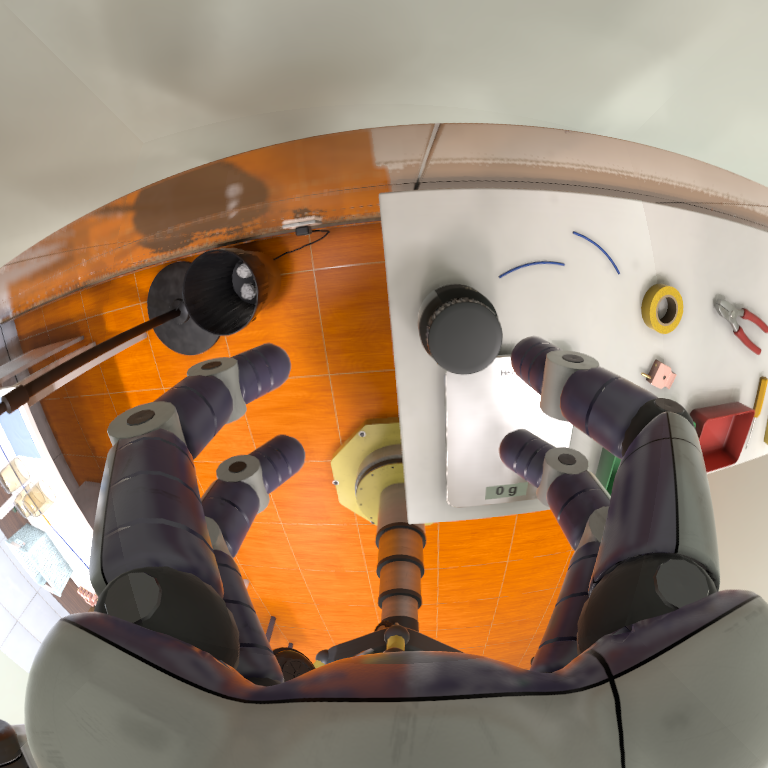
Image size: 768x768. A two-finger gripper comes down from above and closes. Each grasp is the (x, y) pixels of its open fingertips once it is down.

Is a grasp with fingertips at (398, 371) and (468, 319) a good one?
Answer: No

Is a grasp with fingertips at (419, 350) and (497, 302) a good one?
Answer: Yes

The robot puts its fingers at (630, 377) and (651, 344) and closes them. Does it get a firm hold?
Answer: No

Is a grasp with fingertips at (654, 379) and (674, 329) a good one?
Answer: No

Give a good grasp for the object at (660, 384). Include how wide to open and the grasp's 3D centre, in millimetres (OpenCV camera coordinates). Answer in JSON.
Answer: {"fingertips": [[647, 389], [665, 355]], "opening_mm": 55, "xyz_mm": [375, -15, 390]}

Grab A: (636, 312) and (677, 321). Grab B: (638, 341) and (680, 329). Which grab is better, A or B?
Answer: A

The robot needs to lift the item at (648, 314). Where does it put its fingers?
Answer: [[651, 337], [668, 277]]

